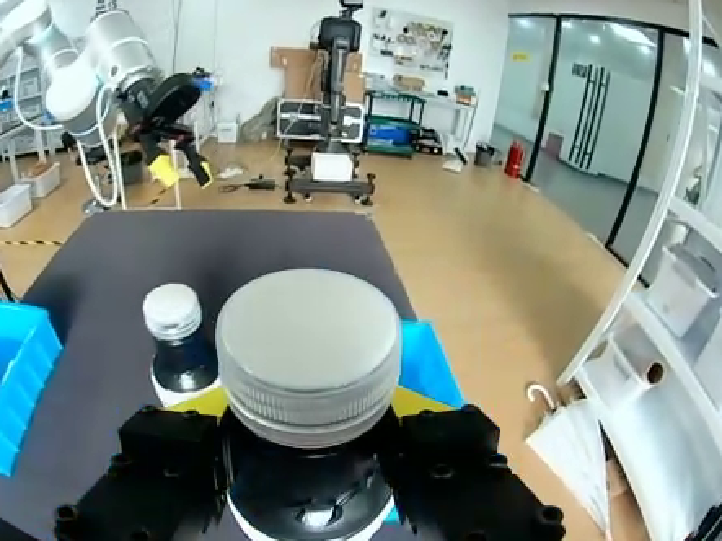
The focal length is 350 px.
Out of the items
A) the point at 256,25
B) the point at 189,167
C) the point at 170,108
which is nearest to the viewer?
the point at 170,108

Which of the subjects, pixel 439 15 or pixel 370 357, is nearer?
pixel 370 357

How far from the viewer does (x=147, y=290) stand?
0.48 meters

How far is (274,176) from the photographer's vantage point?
284.7 centimetres

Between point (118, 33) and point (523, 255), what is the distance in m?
2.63

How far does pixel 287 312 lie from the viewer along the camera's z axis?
79mm

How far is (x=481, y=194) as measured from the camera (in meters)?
3.23

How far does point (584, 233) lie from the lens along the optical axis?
2955 millimetres

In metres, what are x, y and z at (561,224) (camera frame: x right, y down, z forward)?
(2.042, -0.447, 3.049)

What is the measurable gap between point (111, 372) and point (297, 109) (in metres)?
3.40

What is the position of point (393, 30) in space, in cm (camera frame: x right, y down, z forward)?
(48.2, -294.2, 348.8)

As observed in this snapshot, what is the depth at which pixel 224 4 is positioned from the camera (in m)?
2.85

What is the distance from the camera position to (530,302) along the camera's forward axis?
1946 millimetres

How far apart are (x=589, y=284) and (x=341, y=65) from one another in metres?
2.42

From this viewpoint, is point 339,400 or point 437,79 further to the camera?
point 437,79

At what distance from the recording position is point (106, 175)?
2.21 metres

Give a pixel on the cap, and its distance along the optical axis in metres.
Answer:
(308, 352), 0.070 metres

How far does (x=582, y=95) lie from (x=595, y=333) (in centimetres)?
301.3
